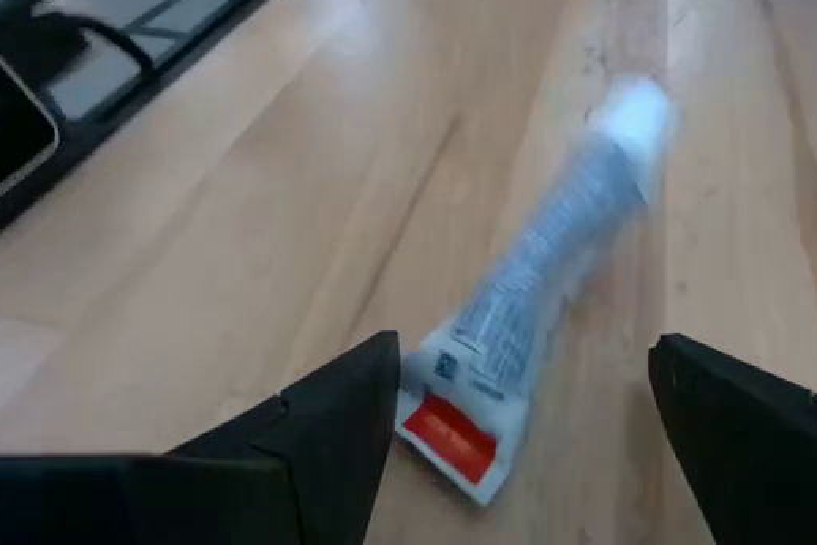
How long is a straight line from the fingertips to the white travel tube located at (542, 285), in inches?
The distance separating the white travel tube located at (542, 285) from the fingertips is 0.7in.

